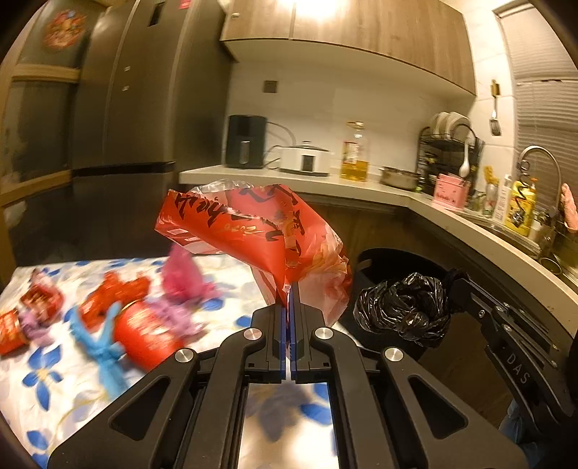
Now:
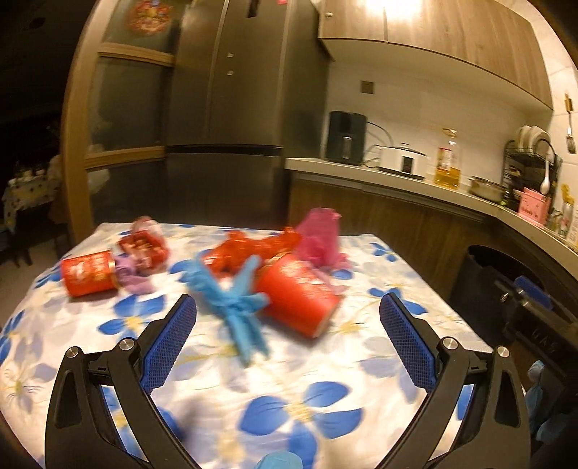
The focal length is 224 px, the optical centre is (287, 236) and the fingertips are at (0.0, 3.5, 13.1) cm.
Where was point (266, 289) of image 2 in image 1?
[121, 339]
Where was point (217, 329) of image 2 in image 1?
[97, 375]
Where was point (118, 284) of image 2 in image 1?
[27, 339]
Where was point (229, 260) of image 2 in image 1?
[102, 307]
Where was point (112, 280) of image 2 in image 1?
[21, 338]
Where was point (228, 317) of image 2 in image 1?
[99, 365]
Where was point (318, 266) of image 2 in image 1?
[183, 301]
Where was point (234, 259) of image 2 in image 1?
[106, 305]
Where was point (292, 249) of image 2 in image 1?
[147, 293]
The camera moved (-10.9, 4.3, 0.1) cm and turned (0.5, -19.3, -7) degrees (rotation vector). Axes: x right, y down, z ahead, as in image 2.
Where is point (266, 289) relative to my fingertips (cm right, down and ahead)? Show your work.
Match in image 1: (121, 339)
Lens distortion: too large to triangulate
Depth: about 23.0 cm
Right of the camera: about -2.2 cm
Down from the camera: about 5.6 cm
Offset = (right, down, depth) - fingertips = (-2.2, 5.6, 23.0) - (0.0, 3.5, 13.1) = (-2.2, 2.1, 9.9) cm
Is that point where the fingertips would close? no
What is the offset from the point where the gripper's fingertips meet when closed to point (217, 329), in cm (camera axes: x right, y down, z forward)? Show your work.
Match in image 1: (97, 375)
Lens distortion: too large to triangulate
Depth: about 22.3 cm
Right of the camera: about -7.7 cm
Down from the camera: about 10.3 cm
Offset = (right, down, depth) - fingertips = (-7.7, 10.3, 22.3) - (0.0, 3.5, 13.1) = (-7.7, 6.8, 9.2) cm
Is that point where the fingertips would close? no
